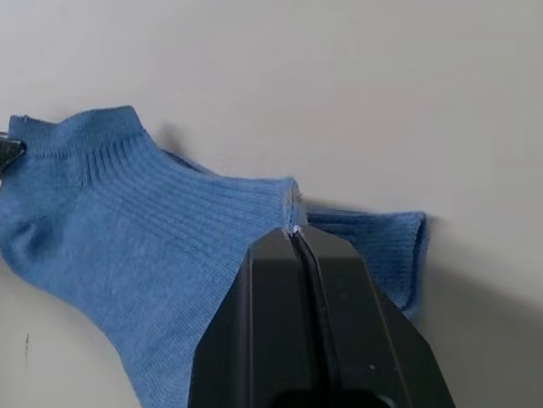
Q: Guess how far the spot at (x=538, y=269) is from the lens.
A: 13.5 cm.
Q: What's the range from the camera to the spot at (x=413, y=189)?
A: 16.5 cm.
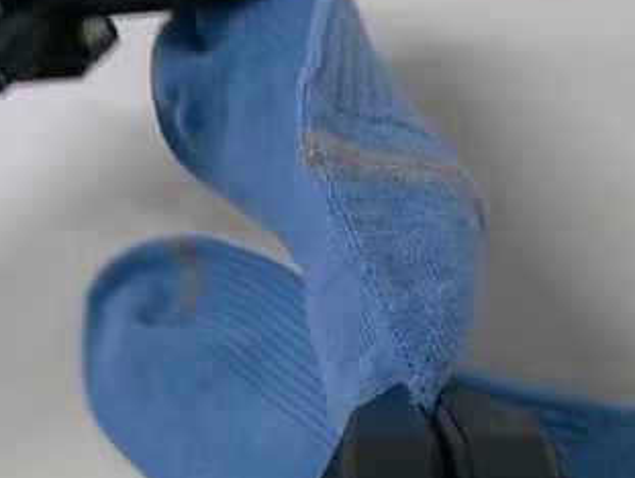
Q: Guess how far the spot at (x=76, y=201) is from the lens.
A: 36.8 cm.
Q: What's the range from the camera to the spot at (x=239, y=74)?
A: 24.4 cm.
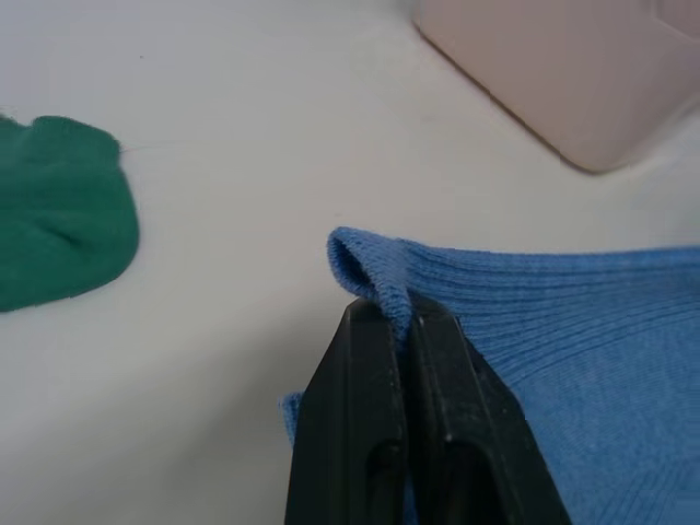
Q: Guess how far the spot at (x=354, y=377) is from the lens.
A: 6.4 cm.
Q: What's the range from the camera to the spot at (x=482, y=69)?
A: 34.5 cm.
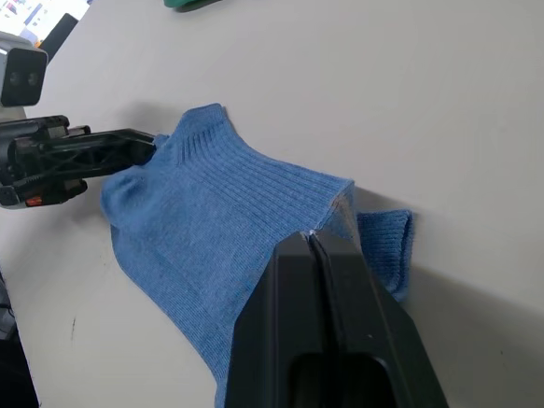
Q: Guess how far the spot at (x=37, y=335) is from the lens.
A: 27.0 cm.
Q: What's the range from the camera to the spot at (x=51, y=269)?
A: 30.3 cm.
